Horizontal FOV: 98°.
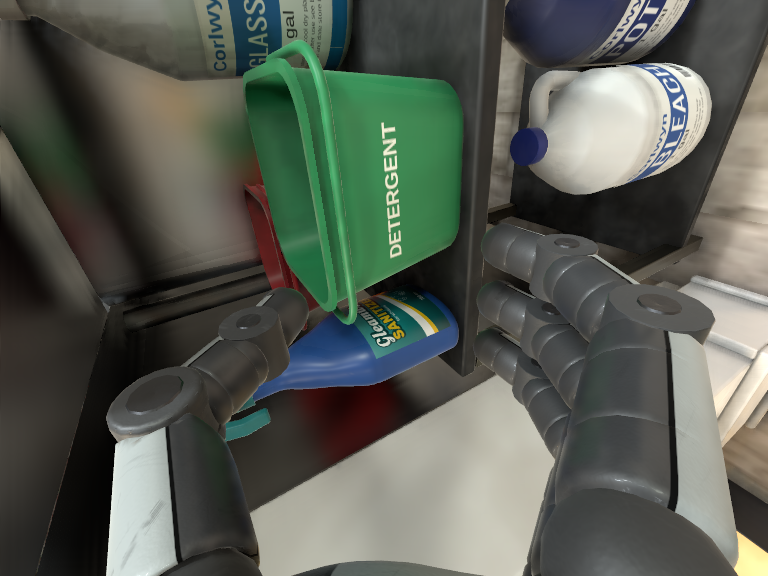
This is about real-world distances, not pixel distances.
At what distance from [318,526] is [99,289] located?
16.42 inches

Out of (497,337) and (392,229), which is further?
(392,229)

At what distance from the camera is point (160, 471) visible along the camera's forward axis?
0.217 ft

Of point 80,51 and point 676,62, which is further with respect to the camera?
point 676,62

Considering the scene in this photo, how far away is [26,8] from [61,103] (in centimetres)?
12.3

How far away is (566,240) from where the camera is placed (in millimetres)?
99

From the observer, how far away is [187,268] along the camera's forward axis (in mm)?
502

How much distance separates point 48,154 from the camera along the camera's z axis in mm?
381

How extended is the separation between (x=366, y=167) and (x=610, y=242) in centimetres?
61.6

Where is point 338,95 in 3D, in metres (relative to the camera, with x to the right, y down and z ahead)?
(-0.027, -0.114, 0.200)

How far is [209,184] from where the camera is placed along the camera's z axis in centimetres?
47.3

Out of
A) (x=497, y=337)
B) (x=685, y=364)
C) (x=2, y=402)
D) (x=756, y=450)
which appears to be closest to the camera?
(x=685, y=364)

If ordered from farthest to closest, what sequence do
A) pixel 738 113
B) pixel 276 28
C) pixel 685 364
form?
pixel 738 113 → pixel 276 28 → pixel 685 364

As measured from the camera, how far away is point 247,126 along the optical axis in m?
0.468

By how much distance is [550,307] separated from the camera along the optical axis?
0.110 metres

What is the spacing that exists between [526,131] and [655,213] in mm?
332

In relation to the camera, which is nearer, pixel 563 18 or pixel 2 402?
pixel 2 402

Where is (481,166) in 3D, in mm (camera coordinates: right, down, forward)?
(78, -97, 269)

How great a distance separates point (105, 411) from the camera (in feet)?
1.205

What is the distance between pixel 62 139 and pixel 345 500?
50.4cm

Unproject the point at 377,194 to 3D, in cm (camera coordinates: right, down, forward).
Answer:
(-0.5, -6.6, 23.7)

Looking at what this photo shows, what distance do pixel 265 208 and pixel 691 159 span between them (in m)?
0.619

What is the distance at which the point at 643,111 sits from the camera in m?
0.397
